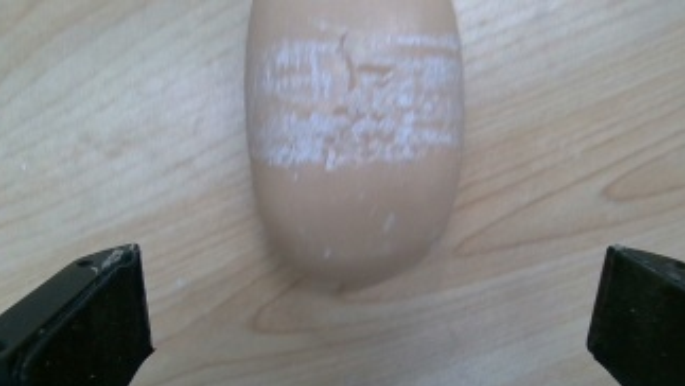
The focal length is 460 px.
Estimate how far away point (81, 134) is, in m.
0.136
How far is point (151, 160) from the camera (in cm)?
13.7
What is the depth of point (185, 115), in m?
0.136
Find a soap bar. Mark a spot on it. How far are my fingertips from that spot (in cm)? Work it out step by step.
Where the fingertips would meet: at (361, 263), depth ~ 11.2 cm
Soap bar: at (355, 138), depth ~ 11.2 cm
Ahead = object depth - fingertip depth = 11.2 - 11.2 = 0.0 cm
Right of the fingertips ~ -0.1 cm
Down from the fingertips ~ -3.0 cm
Distance = sqrt(ahead**2 + right**2 + down**2) = sqrt(0.0**2 + (-0.1)**2 + (-3.0)**2) = 3.0 cm
